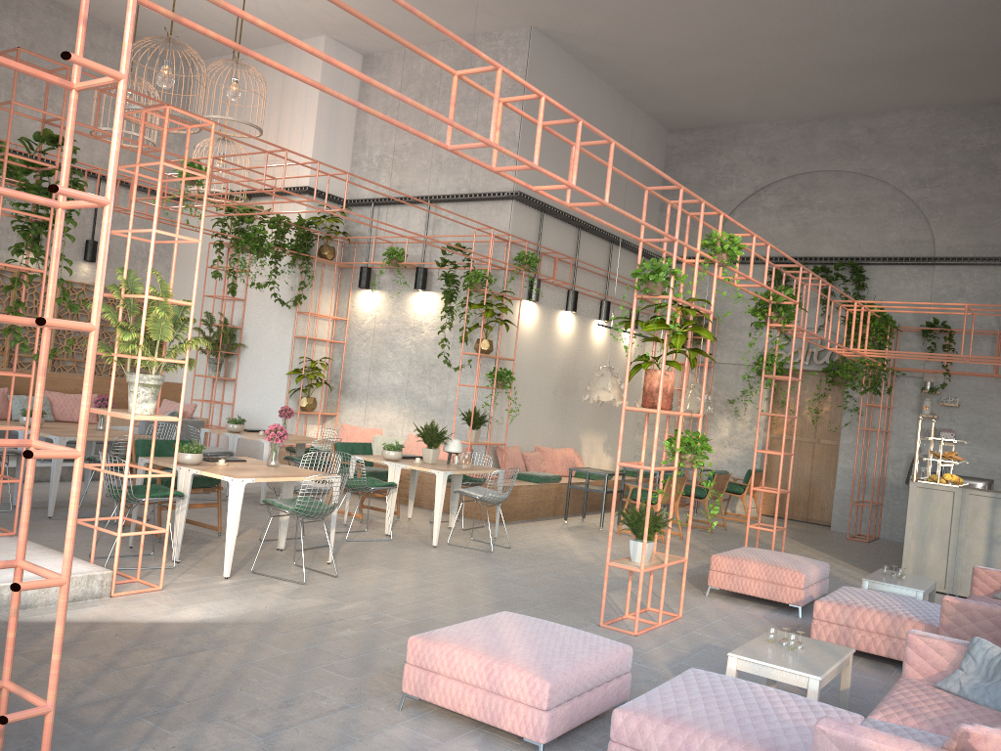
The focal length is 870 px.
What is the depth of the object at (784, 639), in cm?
518.4
